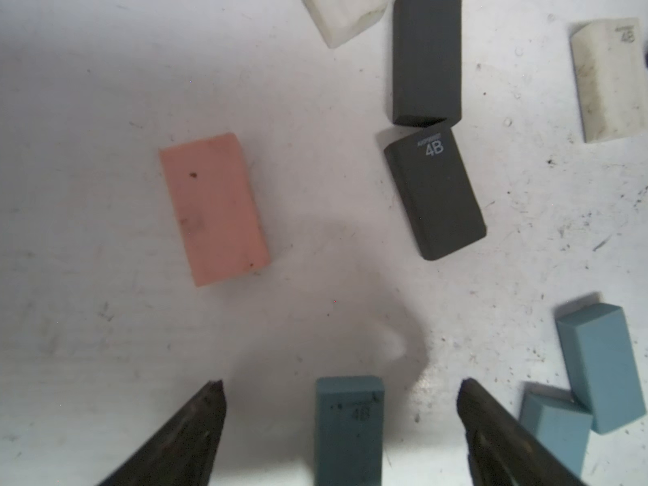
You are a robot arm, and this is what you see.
pixel column 390, row 127 depth estimate - 10.4 cm
the teal eraser located at column 348, row 430 depth estimate - 9.7 cm
the counter located at column 56, row 211 depth estimate - 9.6 cm
pixel column 570, row 328 depth estimate - 10.6 cm
pixel column 150, row 117 depth estimate - 9.8 cm
